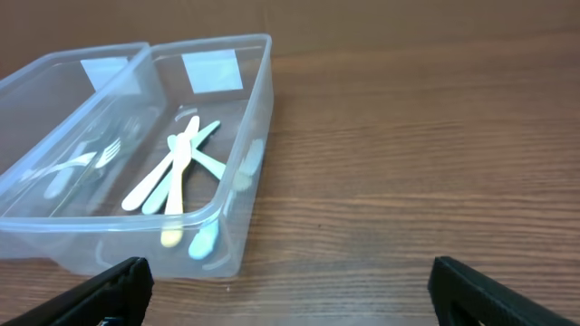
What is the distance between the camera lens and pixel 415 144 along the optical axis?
347 mm

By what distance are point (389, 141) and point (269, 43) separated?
0.650 ft

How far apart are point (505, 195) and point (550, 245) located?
5.6 centimetres

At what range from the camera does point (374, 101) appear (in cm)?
42.7

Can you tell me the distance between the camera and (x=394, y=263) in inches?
9.59

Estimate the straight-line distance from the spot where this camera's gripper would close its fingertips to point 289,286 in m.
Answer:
0.16

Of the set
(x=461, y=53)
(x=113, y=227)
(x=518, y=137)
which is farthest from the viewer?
(x=461, y=53)

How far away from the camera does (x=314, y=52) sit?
586 millimetres

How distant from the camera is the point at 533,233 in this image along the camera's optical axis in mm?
246

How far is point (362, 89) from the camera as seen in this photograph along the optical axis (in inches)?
18.02

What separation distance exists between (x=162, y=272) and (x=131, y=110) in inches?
8.96

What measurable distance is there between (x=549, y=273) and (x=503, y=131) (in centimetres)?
18.0

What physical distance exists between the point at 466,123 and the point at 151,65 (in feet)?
1.43

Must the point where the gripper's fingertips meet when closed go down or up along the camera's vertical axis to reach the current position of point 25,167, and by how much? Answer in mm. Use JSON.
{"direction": "up", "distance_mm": 30}

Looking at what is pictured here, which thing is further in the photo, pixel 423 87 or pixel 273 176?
pixel 423 87

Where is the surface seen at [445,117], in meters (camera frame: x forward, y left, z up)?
(0.377, -0.204, 0.058)

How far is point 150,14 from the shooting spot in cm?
56.3

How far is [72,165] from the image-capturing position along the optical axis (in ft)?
0.90

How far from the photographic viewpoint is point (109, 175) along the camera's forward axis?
34.6cm

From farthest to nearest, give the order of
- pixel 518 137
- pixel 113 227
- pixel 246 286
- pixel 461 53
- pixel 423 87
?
pixel 461 53 → pixel 423 87 → pixel 518 137 → pixel 246 286 → pixel 113 227

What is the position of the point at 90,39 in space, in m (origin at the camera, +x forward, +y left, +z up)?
(0.608, 0.412, 0.256)

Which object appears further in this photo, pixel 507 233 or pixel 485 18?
pixel 485 18

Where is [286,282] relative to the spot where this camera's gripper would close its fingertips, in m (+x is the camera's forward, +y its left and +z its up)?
(0.149, 0.000, -0.065)

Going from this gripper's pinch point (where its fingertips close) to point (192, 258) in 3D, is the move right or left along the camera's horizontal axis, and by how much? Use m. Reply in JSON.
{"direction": "left", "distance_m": 0.072}

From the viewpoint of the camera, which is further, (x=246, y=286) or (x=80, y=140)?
(x=80, y=140)

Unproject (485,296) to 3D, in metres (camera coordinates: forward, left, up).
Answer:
(0.068, -0.046, -0.032)
